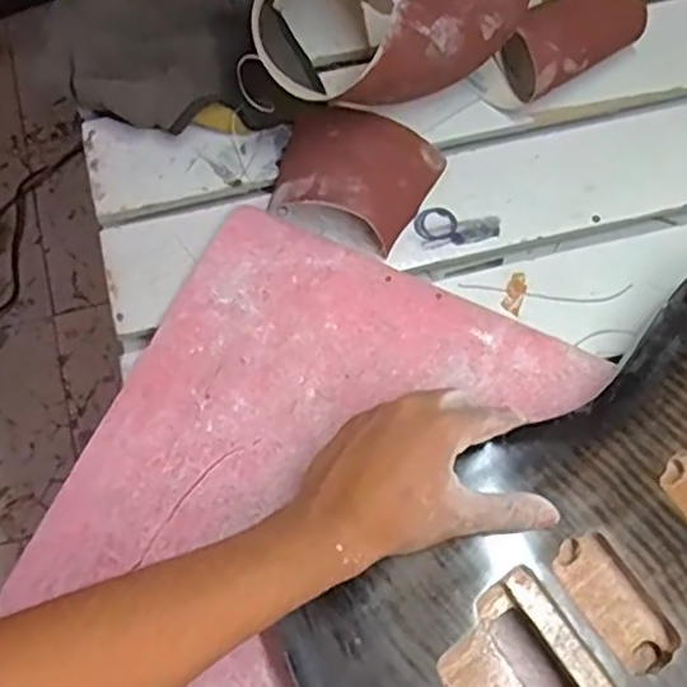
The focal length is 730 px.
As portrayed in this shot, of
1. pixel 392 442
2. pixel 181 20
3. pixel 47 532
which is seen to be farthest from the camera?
pixel 181 20

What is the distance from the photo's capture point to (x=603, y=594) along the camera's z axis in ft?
1.466

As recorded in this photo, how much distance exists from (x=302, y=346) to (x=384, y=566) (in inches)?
6.58

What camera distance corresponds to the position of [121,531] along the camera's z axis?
0.486 m

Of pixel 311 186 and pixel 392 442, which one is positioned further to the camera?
pixel 311 186

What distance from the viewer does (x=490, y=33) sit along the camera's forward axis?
54.1cm

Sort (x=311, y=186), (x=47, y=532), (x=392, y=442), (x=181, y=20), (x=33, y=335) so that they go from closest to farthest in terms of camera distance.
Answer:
(x=392, y=442) → (x=47, y=532) → (x=311, y=186) → (x=181, y=20) → (x=33, y=335)

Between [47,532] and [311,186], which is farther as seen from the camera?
[311,186]

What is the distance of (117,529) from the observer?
0.486 metres

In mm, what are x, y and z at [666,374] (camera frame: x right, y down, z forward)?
(210, 20, 475)

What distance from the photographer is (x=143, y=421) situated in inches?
19.95

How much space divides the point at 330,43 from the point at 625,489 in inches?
16.85

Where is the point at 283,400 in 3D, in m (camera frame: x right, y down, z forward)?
(-0.042, 0.040, 0.513)

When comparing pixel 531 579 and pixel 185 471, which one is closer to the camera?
pixel 531 579

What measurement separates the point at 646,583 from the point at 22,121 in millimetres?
1524

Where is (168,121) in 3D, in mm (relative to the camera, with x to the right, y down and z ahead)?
(-137, -174, 572)

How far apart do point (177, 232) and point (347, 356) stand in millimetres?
169

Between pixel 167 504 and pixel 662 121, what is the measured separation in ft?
1.632

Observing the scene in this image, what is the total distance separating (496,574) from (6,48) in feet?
5.115

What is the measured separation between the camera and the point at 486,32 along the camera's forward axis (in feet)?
1.766

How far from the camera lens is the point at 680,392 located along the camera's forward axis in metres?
0.470

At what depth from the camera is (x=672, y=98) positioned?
0.610 meters

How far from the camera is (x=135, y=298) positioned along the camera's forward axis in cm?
54.6
